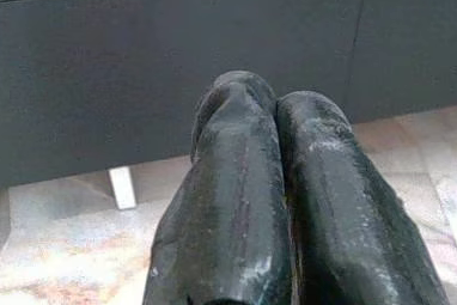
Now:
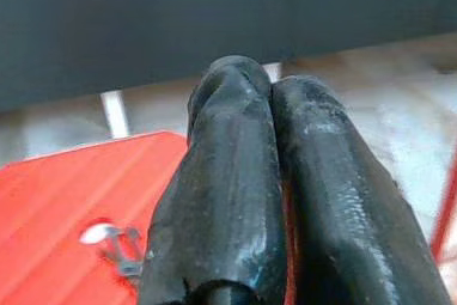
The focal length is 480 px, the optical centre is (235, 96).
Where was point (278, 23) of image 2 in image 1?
[332, 86]
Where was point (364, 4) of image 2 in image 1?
[435, 63]
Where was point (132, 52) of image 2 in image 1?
[150, 122]
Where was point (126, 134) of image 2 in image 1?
[133, 204]
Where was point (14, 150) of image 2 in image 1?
out of view
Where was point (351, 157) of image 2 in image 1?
on the gripper
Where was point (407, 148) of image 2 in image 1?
out of view
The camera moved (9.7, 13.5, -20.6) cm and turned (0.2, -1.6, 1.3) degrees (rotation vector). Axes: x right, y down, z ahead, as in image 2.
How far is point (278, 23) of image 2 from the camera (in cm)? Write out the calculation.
Match in image 1: (332, 86)
Lens distortion: small
With the camera's turn undone = (332, 86) rotated by (-0.2, 1.6, -1.3) degrees = (346, 85)
Disparity in x = 346 - 278 = 68 px
Pixels from centre = 346 - 235 = 111 px
Depth = (focal length * move right - pixels from centre * move ahead) / disparity = (480 * 9.7 - 111 * (-20.6)) / 68 = (4656 - (-2286.6)) / 68 = 6942.6 / 68 = 102.1 cm
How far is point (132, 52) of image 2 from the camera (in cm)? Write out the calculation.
Match in image 1: (150, 122)
Lens distortion: small
With the camera's turn undone = (150, 122) rotated by (-0.2, 1.6, -1.3) degrees = (164, 125)
Disparity in y = 125 - 52 = 73 px
Pixels from centre = 125 - 96 = 29 px
Depth = (focal length * move down - pixels from centre * move ahead) / disparity = (480 * 13.5 - 29 * (-20.6)) / 73 = (6480 - (-597.4)) / 73 = 7077.4 / 73 = 97.0 cm
